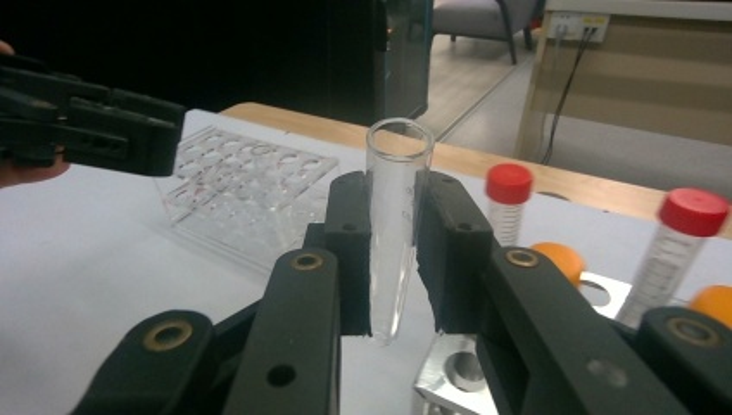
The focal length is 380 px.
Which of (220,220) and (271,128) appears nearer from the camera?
(220,220)

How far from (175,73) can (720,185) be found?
7.134 ft

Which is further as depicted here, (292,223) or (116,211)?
(116,211)

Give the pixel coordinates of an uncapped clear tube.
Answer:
(396, 227)

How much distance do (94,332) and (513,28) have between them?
3.47 m

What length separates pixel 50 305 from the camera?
29.1 centimetres

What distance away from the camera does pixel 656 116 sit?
49.48 inches

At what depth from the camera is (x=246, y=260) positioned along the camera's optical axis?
327 mm

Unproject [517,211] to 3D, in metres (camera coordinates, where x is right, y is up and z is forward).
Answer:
(0.072, -0.002, 0.178)

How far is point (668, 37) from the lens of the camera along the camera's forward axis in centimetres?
113.3

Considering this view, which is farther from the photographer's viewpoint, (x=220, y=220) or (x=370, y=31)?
(x=370, y=31)

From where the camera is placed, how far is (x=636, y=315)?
176mm

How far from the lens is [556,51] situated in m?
1.30

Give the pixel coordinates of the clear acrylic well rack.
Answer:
[240,185]

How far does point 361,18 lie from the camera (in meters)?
1.38

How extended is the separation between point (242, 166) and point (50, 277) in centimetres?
18.7

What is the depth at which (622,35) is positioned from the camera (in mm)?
1185

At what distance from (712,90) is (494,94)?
1499mm

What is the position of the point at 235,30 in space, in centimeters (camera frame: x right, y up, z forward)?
(-42.6, 57.9, 122.4)
